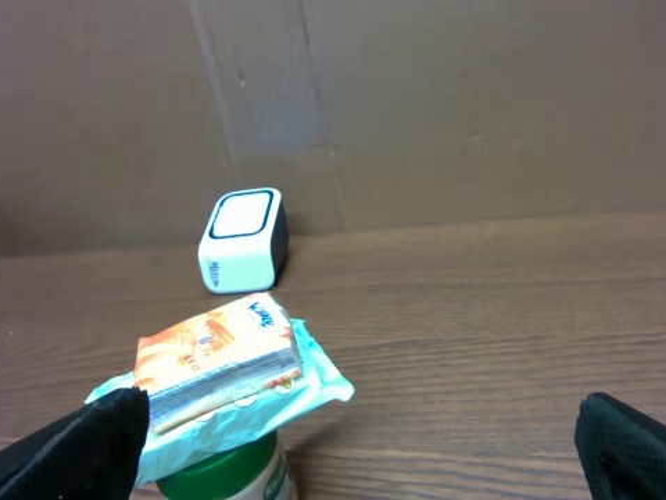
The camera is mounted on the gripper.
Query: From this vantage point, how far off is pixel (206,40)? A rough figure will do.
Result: Pixel (206,40) sits about 0.58 m away.
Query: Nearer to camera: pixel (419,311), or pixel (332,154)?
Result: Pixel (419,311) is nearer.
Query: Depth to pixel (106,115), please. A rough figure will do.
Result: Roughly 0.67 m from the viewpoint.
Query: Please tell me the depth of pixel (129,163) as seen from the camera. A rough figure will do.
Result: About 0.69 m.
